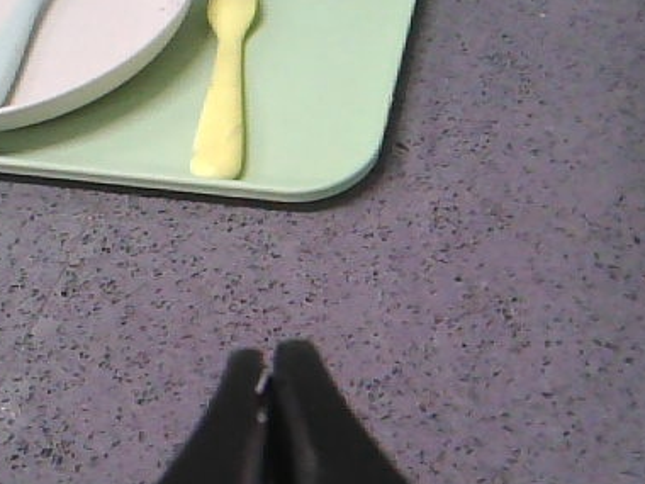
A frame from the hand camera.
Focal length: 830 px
The surface at (x=416, y=223) is at a depth of 332 millimetres.
From the camera's viewpoint, the farther of the surface at (x=107, y=471) and the surface at (x=104, y=242) is the surface at (x=104, y=242).
Comparing the surface at (x=44, y=362) and the surface at (x=73, y=196), the more distant object is the surface at (x=73, y=196).
Along the camera's viewing axis, the surface at (x=336, y=184) is 329 millimetres out.
The surface at (x=119, y=247) is at a depth of 336 millimetres.
